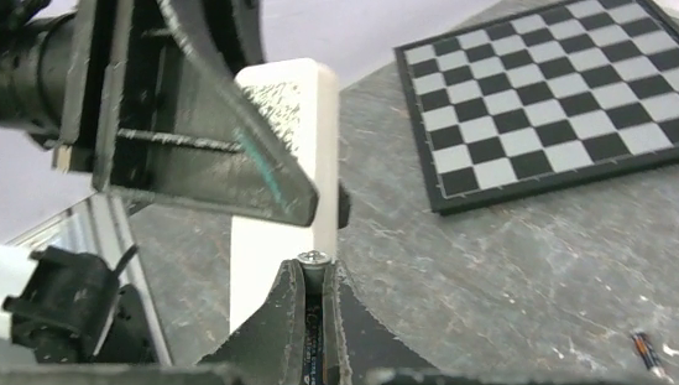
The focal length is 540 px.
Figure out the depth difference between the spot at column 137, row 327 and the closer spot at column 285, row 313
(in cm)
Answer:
43.2 centimetres
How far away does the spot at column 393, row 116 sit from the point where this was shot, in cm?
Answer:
68.0 centimetres
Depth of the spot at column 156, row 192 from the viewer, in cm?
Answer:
19.8 centimetres
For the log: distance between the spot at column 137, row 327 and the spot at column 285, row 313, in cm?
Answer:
48.8 centimetres
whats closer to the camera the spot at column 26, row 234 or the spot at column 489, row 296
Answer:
the spot at column 489, row 296
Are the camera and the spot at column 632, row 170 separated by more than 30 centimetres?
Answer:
yes
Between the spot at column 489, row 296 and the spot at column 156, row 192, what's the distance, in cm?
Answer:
35.0 centimetres
